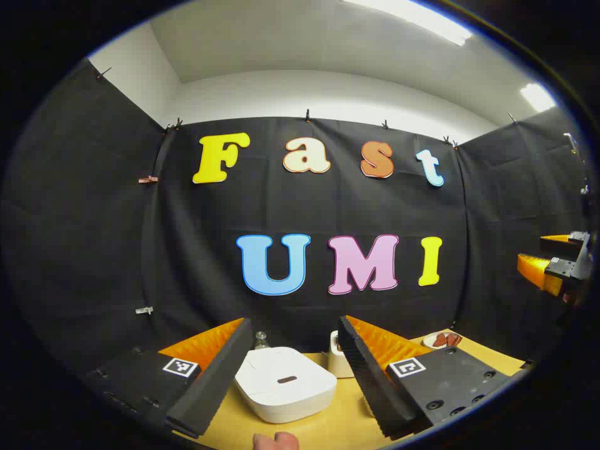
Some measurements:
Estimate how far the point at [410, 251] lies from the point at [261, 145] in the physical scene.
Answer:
They're about 99.6 centimeters apart.
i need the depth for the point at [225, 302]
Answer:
The point at [225, 302] sits about 82.8 centimeters away.
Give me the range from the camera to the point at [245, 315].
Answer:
About 82.4 centimeters.
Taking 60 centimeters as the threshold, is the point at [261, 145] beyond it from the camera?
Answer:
Yes.
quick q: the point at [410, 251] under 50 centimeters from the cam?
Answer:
No.
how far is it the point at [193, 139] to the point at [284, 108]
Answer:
Roughly 58.4 centimeters in a straight line.
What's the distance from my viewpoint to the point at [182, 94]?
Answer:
103.2 centimeters from the camera.
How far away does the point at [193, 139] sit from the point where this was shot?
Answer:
It's 93.9 centimeters away.
